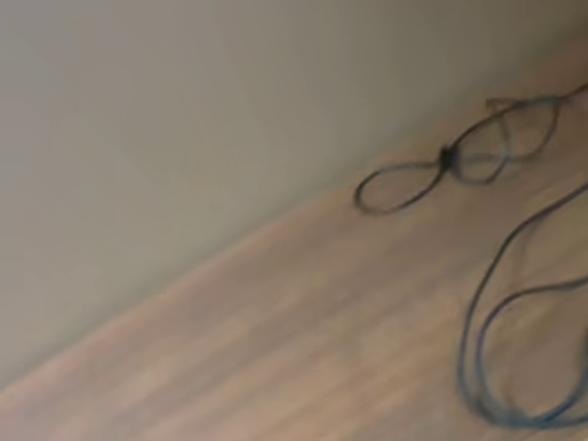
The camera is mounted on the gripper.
camera to point column 32, row 377 longer than camera to point column 191, row 439? (Y/N)
Answer:
Y
Compared with point column 402, row 406, is point column 393, row 309 closer to the camera? (Y/N)
Answer:
N
Which one's further back, point column 520, row 269 or point column 478, row 83?
Answer:
Point column 478, row 83, it's more distant.
is point column 69, row 433 further away than 100 centimetres from cam
(Y/N)
Answer:
N
